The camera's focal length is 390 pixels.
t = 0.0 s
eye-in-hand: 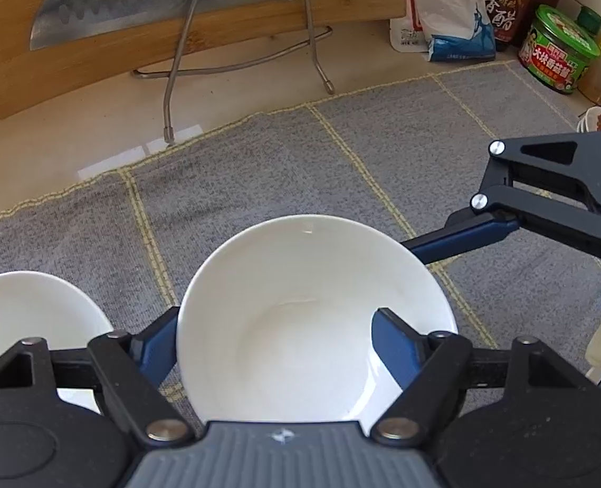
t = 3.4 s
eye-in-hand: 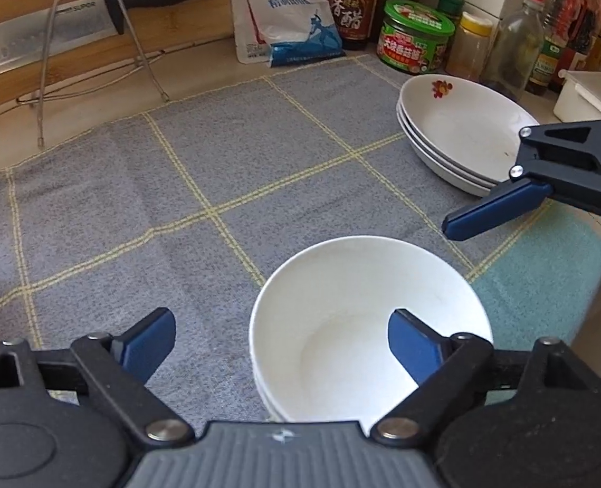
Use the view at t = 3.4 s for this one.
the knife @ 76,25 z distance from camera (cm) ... 29
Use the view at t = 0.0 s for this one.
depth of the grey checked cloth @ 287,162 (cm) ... 26
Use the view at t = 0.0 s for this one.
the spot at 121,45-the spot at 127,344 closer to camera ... spot at 127,344
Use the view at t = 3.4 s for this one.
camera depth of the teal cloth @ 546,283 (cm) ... 29
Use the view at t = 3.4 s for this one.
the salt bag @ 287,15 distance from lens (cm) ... 43
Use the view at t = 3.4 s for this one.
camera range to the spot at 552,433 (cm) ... 5
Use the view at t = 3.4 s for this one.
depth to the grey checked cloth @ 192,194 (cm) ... 31
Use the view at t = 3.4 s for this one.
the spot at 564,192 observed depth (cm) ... 15
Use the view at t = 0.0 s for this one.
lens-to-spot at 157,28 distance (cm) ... 21
